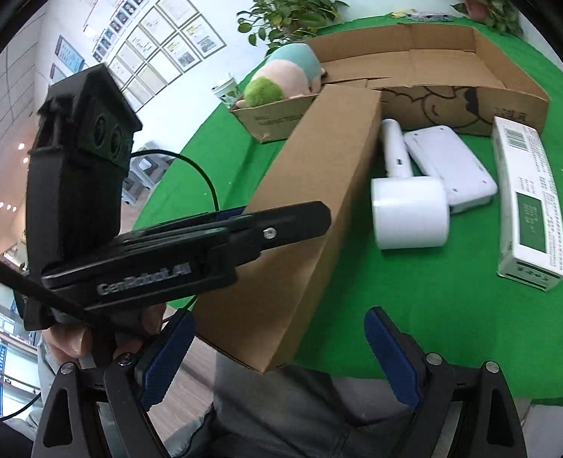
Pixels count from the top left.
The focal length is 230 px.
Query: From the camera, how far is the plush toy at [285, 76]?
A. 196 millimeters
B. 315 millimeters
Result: B.
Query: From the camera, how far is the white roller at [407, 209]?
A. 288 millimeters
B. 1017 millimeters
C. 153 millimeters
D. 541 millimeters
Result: C.
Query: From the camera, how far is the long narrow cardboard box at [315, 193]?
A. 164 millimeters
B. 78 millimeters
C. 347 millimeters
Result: A.
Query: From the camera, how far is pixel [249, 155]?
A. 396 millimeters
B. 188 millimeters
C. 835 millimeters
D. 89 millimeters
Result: A.
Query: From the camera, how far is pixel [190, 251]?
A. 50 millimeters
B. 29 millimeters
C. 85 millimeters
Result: C.
